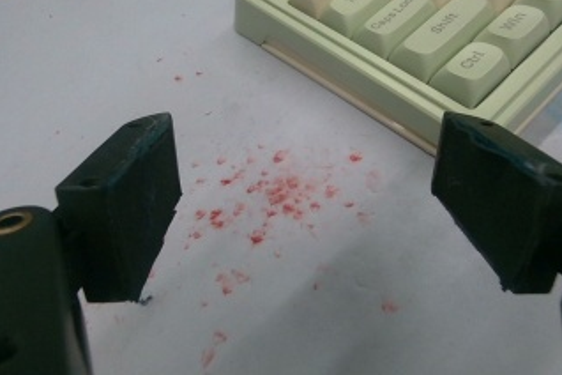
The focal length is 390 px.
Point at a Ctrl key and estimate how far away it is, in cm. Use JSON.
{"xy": [478, 69], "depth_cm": 12.8}
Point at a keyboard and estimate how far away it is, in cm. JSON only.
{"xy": [433, 32], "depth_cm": 14.0}
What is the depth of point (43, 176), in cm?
19.1
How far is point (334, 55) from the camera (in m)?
0.156
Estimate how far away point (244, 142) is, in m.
0.173
